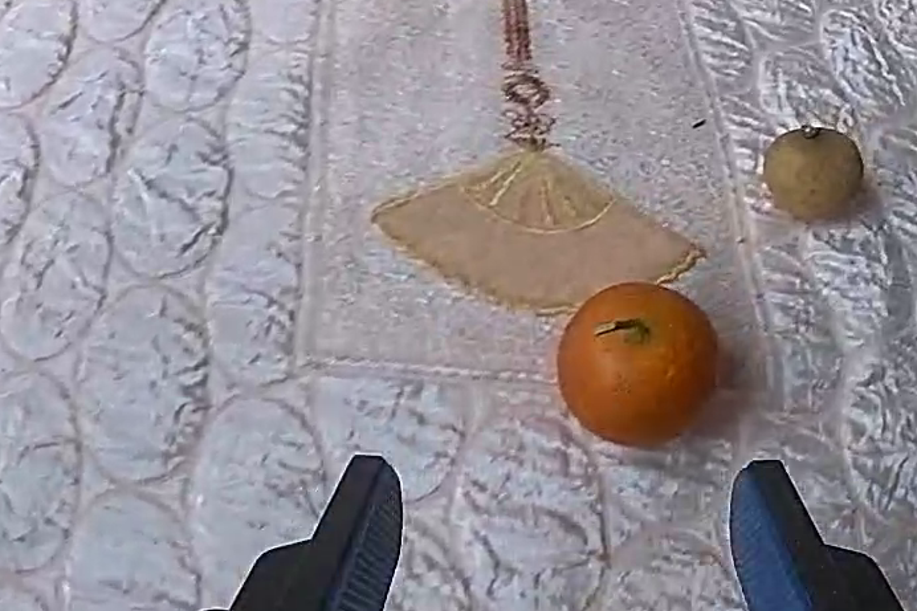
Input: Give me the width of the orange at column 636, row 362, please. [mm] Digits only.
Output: 31
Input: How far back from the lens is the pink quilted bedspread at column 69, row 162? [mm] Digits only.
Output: 178
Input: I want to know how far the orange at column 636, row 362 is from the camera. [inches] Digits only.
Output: 5.9
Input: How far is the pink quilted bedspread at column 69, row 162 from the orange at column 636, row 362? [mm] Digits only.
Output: 148
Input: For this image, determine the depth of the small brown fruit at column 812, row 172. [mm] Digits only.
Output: 187
